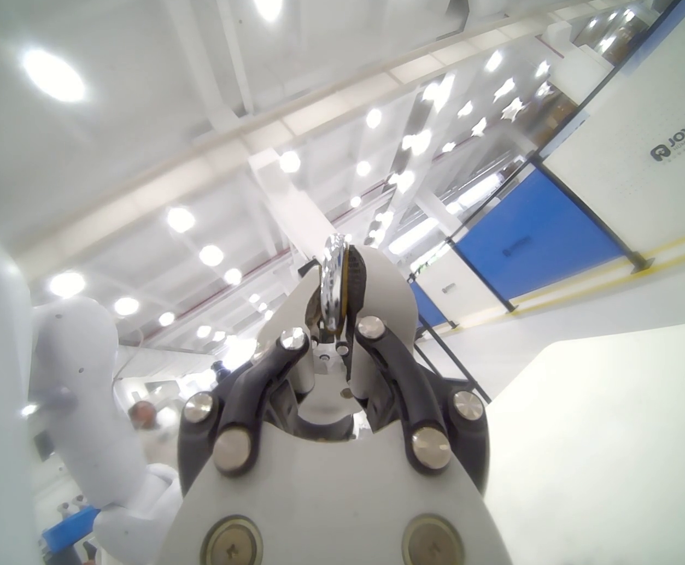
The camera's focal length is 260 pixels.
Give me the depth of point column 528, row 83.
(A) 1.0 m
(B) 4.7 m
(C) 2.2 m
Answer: (B)
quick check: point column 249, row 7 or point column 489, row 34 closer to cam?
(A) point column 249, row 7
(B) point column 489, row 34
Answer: (A)
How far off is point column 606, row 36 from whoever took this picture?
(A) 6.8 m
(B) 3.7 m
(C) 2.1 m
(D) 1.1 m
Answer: (B)
